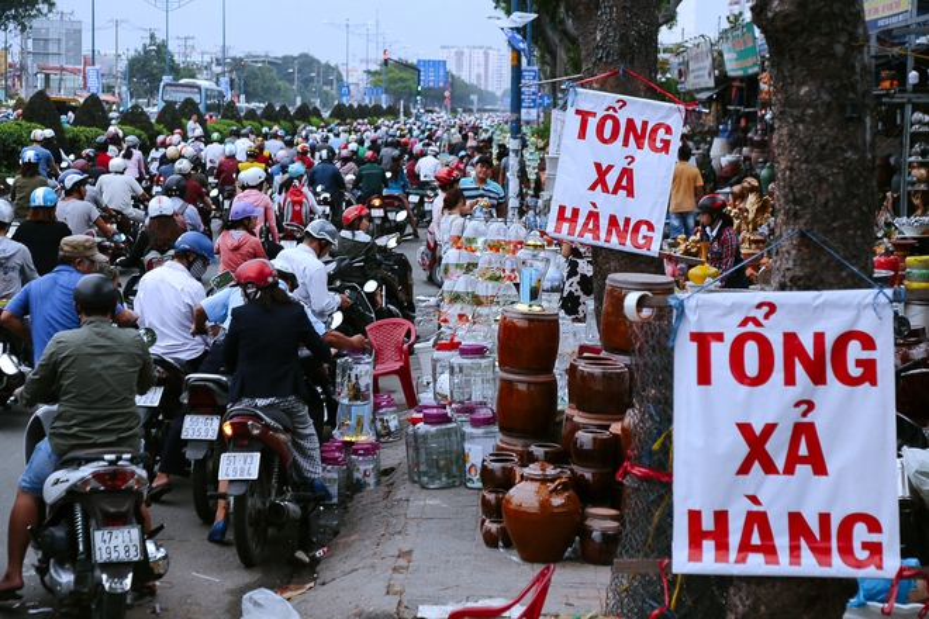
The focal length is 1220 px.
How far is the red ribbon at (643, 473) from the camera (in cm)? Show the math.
Opposite edges: (615, 475), (672, 477)
True size ≈ 24.2 cm
Size in pixels = sqrt((672 - 615)^2 + (477 - 475)^2) = 57 px
Distance = focal length * true size / size in pixels = 1220 * 24.2 / 57 = 518.0 cm
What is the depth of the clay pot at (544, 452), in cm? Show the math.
Opposite edges: (526, 455), (567, 458)
True size ≈ 24.5 cm
Size in pixels = sqrt((567 - 526)^2 + (458 - 455)^2) = 41 px
Distance = focal length * true size / size in pixels = 1220 * 24.5 / 41 = 729.0 cm
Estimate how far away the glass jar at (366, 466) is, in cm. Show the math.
Opposite edges: (363, 441), (365, 490)
True size ≈ 35.9 cm
Size in pixels = sqrt((365 - 363)^2 + (490 - 441)^2) = 49 px
Distance = focal length * true size / size in pixels = 1220 * 35.9 / 49 = 893.8 cm
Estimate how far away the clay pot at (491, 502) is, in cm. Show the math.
Opposite edges: (493, 489), (493, 519)
True size ≈ 17.3 cm
Size in pixels = 519 - 489 = 30 px
Distance = focal length * true size / size in pixels = 1220 * 17.3 / 30 = 703.5 cm
